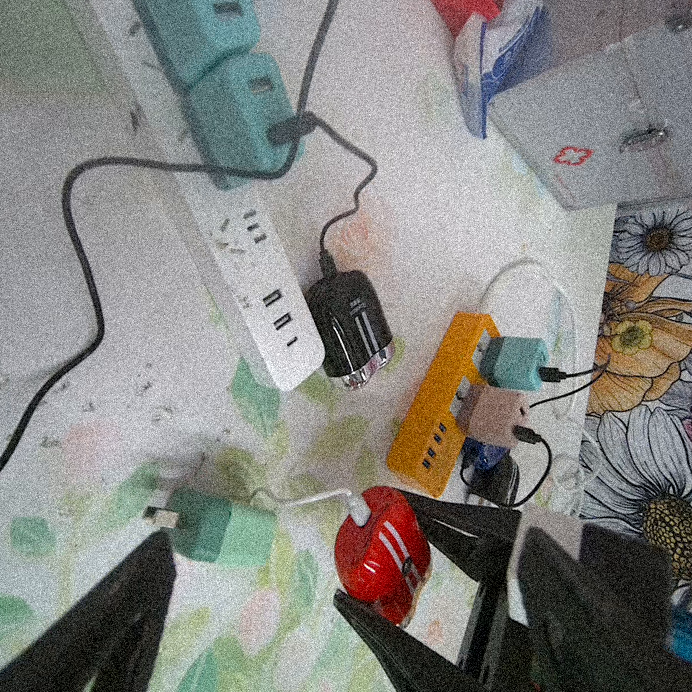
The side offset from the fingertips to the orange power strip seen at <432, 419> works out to 68 mm to the right.
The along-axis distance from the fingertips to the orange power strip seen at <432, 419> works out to 197 mm.
